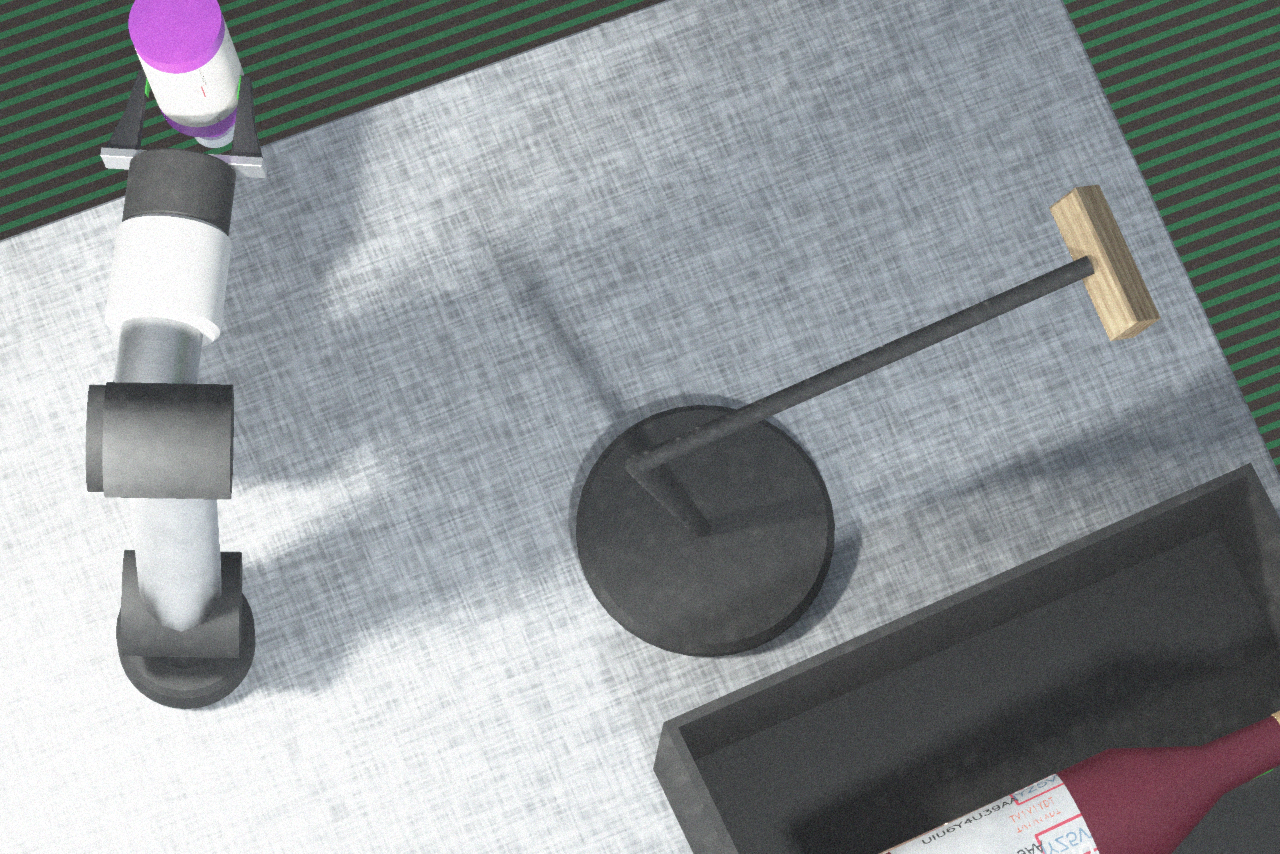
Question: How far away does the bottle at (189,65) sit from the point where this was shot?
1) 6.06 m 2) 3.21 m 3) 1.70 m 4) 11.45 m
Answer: 2) 3.21 m

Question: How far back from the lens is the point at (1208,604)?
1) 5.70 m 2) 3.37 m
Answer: 2) 3.37 m

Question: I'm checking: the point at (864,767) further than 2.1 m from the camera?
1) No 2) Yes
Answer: 2) Yes

